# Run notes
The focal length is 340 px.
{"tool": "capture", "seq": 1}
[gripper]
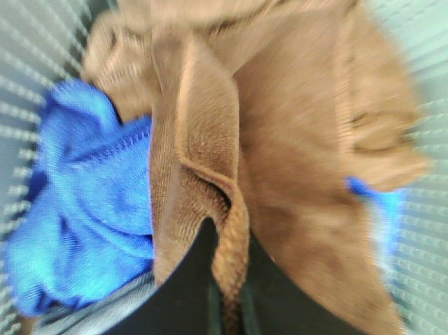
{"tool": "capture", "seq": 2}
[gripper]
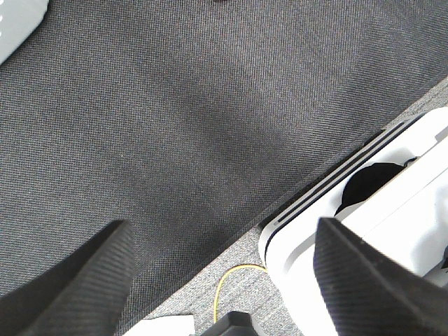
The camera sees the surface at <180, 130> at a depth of 28 centimeters.
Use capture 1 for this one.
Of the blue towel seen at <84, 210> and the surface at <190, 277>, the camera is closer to the surface at <190, 277>.
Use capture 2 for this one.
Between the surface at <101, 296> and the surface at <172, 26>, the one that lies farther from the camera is the surface at <172, 26>.
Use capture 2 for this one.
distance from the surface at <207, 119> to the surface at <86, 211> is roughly 12 centimeters
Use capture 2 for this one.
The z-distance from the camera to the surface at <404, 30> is 29 centimeters.
